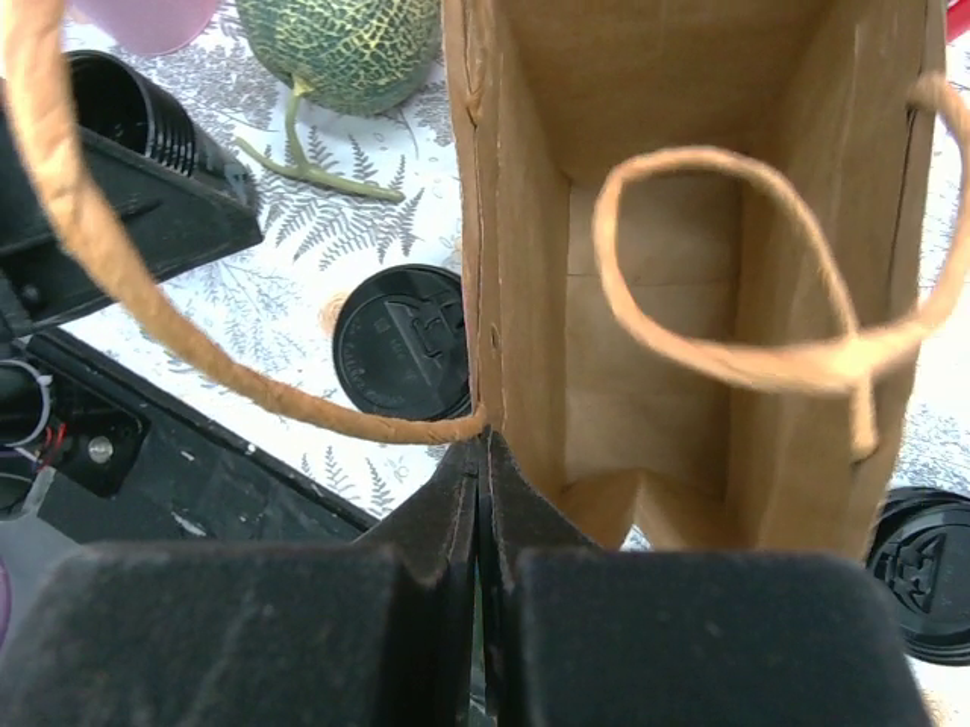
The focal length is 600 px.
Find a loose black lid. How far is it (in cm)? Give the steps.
Position in the image: (925, 553)
Opposite edges: (917, 486), (917, 658)
Span in pixels = 658 - 486 = 172 px
Real span ≈ 9.4 cm
Depth = focal length · real span / span in pixels = 600 · 9.4 / 172 = 32.8 cm
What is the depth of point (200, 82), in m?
0.443
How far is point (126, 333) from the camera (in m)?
0.451
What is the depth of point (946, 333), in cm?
35.6
